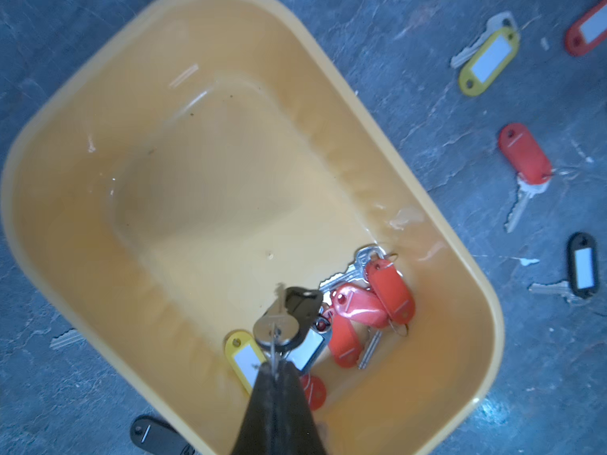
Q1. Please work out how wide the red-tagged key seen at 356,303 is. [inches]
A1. 0.9 inches

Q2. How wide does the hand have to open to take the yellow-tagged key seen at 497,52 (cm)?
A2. 2.2 centimetres

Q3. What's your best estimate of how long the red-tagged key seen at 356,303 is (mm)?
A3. 45 millimetres

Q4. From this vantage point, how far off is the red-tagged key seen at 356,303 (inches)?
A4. 7.6 inches

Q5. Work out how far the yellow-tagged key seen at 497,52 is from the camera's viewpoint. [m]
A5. 0.189 metres

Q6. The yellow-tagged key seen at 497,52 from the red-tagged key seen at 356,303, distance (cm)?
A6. 19.5 centimetres

